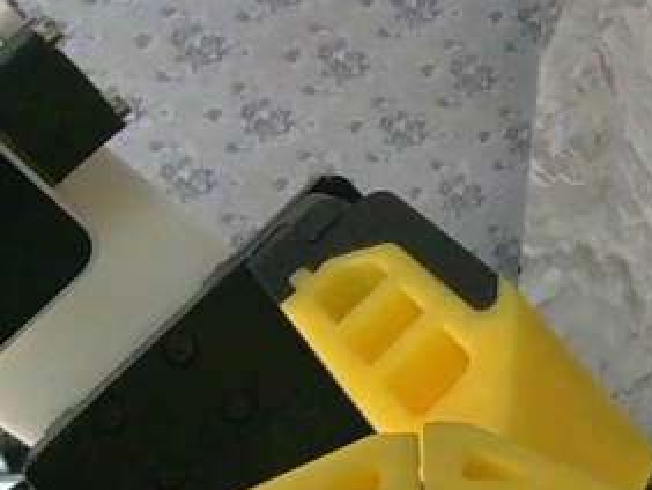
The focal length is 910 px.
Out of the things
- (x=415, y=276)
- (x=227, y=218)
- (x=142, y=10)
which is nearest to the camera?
(x=415, y=276)

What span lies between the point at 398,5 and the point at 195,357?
2.299 feet

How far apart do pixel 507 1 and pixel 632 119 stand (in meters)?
0.244

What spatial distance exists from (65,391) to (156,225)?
0.094 feet

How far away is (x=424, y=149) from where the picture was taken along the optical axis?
0.832 meters

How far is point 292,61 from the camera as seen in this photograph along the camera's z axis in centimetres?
78.6

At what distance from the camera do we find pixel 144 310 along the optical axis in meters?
0.147

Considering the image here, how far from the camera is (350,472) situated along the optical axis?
0.278 ft

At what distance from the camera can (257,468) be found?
14.8 cm

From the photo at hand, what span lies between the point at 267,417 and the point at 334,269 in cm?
3.0

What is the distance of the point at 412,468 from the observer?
0.084 m

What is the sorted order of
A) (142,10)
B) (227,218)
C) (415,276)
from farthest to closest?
1. (227,218)
2. (142,10)
3. (415,276)

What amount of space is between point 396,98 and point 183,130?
0.192 m

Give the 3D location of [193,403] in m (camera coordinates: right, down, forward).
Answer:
(-0.020, 0.024, 0.144)

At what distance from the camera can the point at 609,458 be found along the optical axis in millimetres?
113

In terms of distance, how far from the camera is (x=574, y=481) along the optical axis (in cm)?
7.9

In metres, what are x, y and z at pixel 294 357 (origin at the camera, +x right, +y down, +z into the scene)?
(-0.005, 0.018, 0.149)

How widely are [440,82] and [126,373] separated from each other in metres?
0.715

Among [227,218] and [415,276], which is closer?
[415,276]

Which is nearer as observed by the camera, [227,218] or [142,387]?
[142,387]

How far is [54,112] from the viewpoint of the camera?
13.2cm

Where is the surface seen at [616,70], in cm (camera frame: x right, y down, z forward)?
(21.7, -12.9, 64.9)
